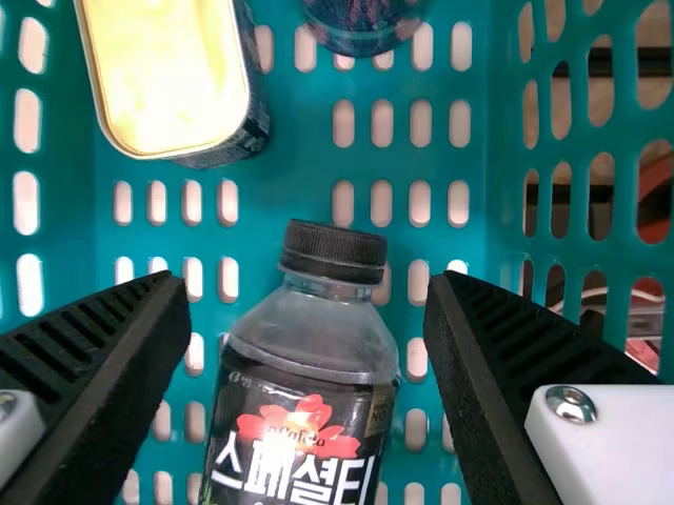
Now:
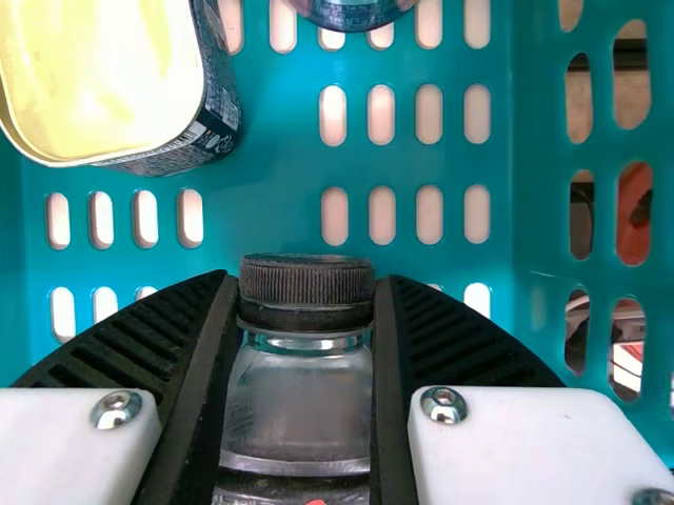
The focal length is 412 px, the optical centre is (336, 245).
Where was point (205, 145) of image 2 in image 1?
[244, 145]
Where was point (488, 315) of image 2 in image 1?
hidden
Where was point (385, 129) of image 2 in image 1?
[385, 135]
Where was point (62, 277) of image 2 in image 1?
[125, 247]
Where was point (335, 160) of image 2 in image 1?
[344, 159]
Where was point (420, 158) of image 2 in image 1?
[413, 158]
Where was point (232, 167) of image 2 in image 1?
[262, 163]
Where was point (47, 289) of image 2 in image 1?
[113, 257]
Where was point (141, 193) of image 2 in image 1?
[189, 182]
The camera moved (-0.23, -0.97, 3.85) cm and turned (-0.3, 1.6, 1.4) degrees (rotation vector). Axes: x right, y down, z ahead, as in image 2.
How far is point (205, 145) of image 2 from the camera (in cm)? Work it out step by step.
Match in image 1: (244, 145)
Lens distortion: small
Without the rotation = (244, 145) rotated by (0.3, -1.6, -1.4) degrees = (229, 144)
Parallax in x = 229 - 205 = 24 px
Pixels from centre = 229 - 336 = -107 px
Depth = (focal length * move right - pixels from centre * move ahead) / parallax = (412 * (-0.23) - (-107) * 3.85) / 24 = (-94.76 - (-411.95)) / 24 = 317.19 / 24 = 13.2 cm
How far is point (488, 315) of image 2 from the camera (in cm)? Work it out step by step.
Match in image 1: hidden, so can't triangulate
Estimated depth ~ 15.7 cm
